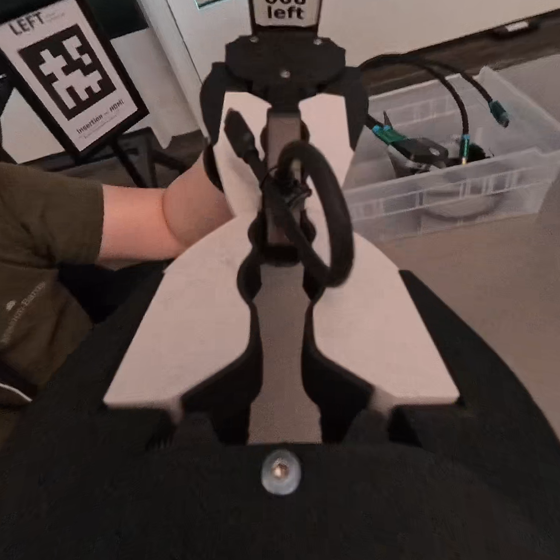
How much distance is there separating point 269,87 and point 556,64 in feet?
2.287

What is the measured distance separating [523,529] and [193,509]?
0.142 feet

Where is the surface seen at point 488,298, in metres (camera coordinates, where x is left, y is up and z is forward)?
(-0.210, -0.015, 0.347)

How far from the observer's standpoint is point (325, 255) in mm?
109

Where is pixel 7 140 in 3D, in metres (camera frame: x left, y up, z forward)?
(2.025, 1.059, 2.462)

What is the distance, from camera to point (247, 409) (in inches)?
13.80

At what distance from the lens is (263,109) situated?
0.173 metres

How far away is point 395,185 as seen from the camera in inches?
13.65

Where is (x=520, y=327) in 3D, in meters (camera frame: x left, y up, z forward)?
(-0.222, -0.040, 0.322)

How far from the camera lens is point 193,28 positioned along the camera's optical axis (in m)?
2.284

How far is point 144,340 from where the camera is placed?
79 mm

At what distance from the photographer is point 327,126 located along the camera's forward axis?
0.168 m

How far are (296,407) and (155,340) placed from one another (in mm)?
285

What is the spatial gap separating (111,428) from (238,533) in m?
0.029

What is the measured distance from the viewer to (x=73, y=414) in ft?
0.217

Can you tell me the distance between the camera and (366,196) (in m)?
0.362
